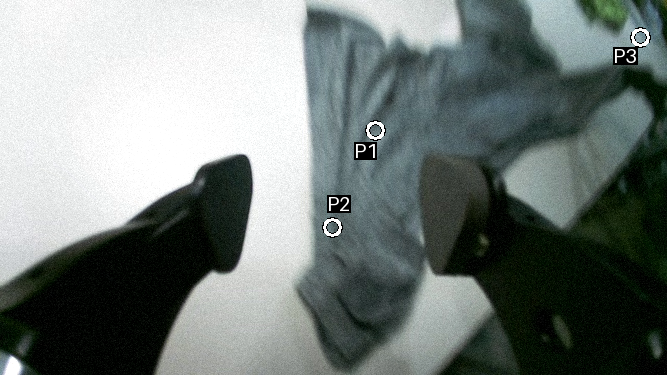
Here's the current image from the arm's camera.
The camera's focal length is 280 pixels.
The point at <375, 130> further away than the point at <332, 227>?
yes
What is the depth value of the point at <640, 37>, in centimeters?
76.1 centimetres
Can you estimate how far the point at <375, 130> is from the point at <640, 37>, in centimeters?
97.8 centimetres
